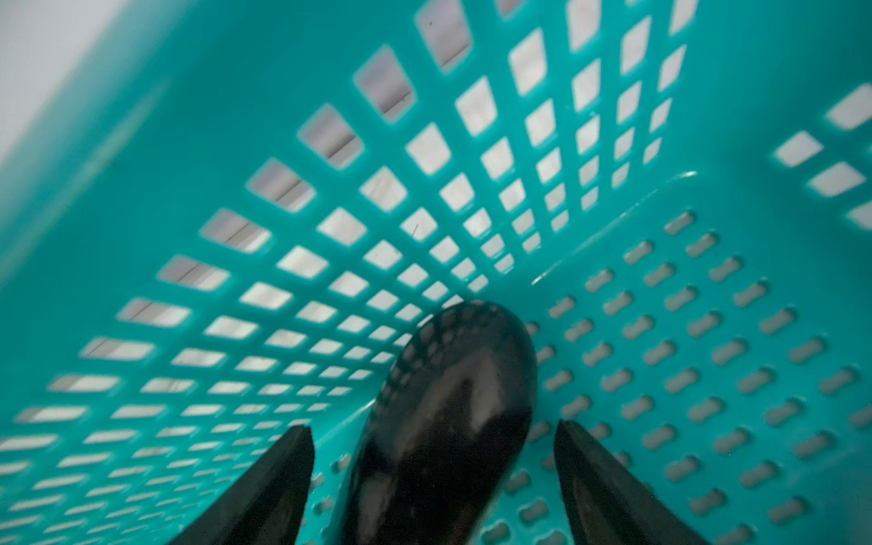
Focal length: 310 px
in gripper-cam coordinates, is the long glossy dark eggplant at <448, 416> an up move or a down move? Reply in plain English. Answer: Go up.
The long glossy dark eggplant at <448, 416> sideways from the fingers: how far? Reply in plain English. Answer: About 0.006 m right, I think.
